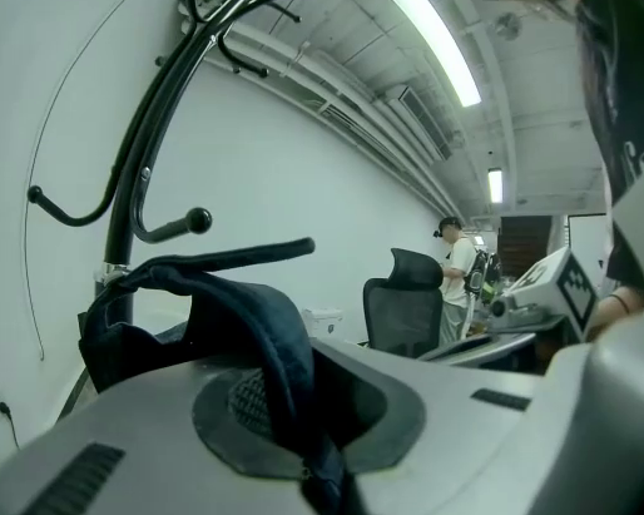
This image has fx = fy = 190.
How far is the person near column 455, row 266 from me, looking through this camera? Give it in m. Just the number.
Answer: 1.55
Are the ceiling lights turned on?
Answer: Yes, the ceiling lights are glowing.
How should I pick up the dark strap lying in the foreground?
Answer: Pinch the fabric and lift gently.
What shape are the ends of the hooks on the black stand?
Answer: Rounded, like little balls.
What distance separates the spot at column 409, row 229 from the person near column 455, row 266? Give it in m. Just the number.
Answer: 1.63
